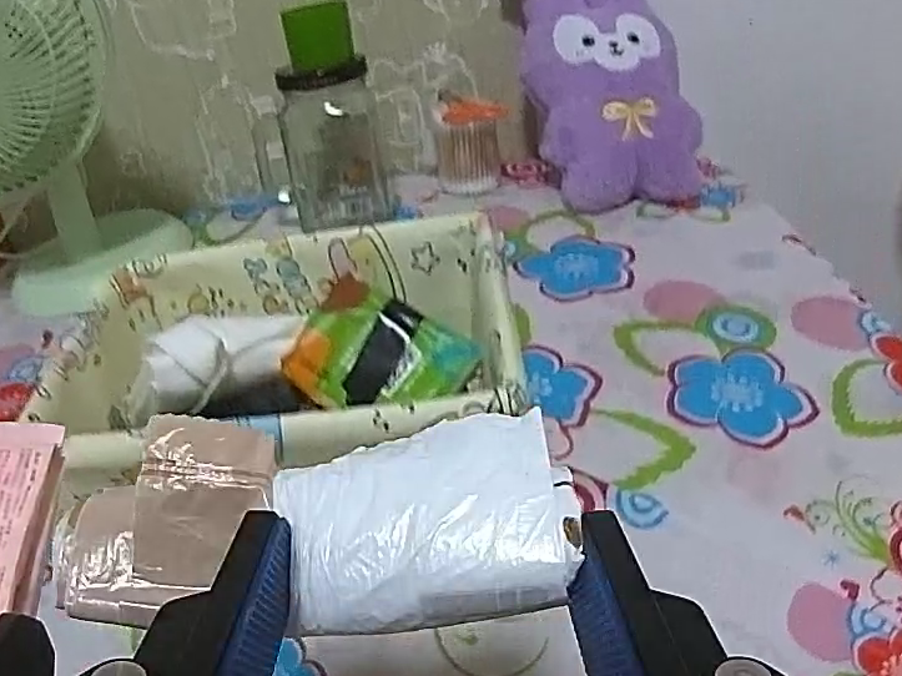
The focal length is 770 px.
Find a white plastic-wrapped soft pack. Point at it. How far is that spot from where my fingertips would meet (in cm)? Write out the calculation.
Where the fingertips would meet: pixel (434, 549), depth ≈ 12.9 cm
White plastic-wrapped soft pack: pixel (437, 528), depth ≈ 11.2 cm
Ahead = object depth − fingertip depth = 11.2 − 12.9 = -1.7 cm
Right of the fingertips ≈ 0.0 cm
Down from the fingertips ≈ -0.8 cm
Distance = √(ahead² + right² + down²) = √((-1.7)² + 0.0² + (-0.8)²) = 1.9 cm
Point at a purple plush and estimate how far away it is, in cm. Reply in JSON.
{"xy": [596, 66], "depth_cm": 57.4}
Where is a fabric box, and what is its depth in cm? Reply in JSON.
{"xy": [444, 263], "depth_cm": 37.8}
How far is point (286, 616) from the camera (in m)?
0.109
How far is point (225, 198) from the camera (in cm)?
72.5
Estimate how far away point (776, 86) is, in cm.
69.5
